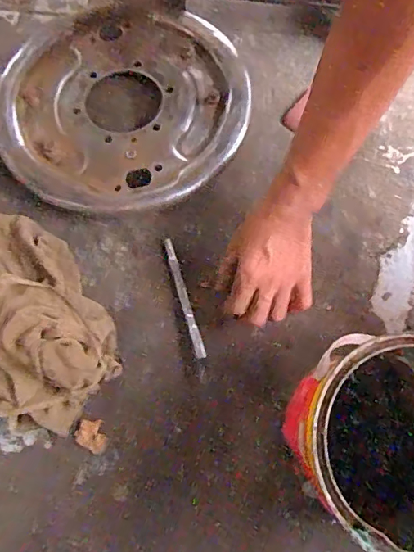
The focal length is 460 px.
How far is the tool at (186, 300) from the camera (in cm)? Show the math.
Opposite edges: (166, 238), (202, 360)
Physical span across the line of sight ≈ 13.9 cm
Apparent span = √((202 − 166)² + (360 − 238)²) = 127 px
Depth = focal length × physical span / apparent span = 460 × 13.9 / 127 = 50.3 cm
